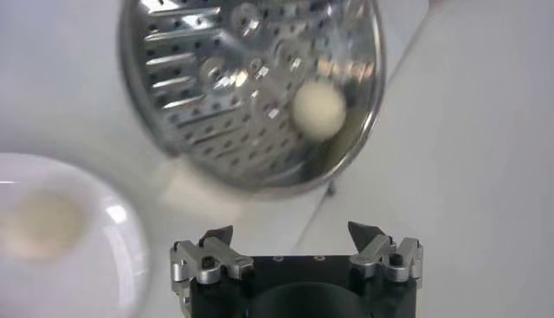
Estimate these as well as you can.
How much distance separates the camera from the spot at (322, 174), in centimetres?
Approx. 33.2cm.
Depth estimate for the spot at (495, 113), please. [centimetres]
Approx. 46.5cm.
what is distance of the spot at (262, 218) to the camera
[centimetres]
Approx. 53.7cm.
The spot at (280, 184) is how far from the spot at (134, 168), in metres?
Approx. 0.245m.
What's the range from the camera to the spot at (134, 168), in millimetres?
Approx. 423mm.
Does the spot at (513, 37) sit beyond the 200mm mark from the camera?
Yep.
